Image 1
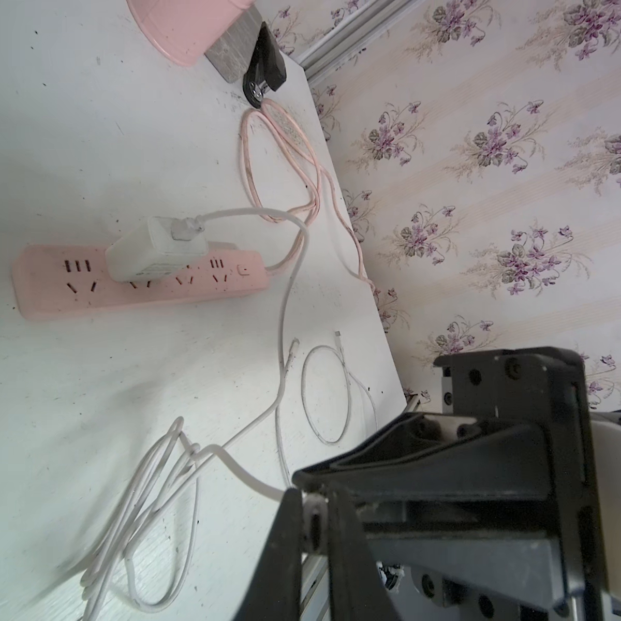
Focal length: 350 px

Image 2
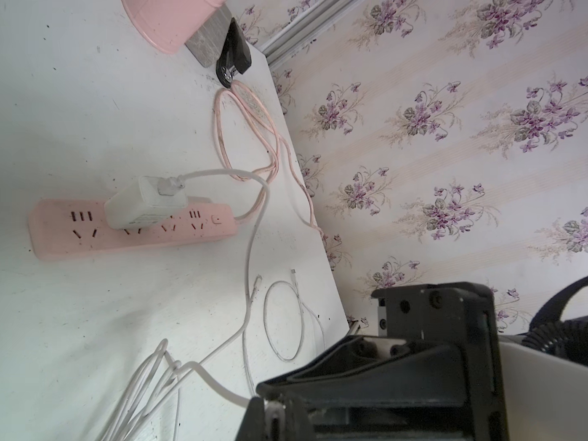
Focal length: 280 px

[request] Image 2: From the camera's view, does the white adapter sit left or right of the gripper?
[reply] Left.
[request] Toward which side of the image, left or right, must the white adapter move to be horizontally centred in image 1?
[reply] Right.
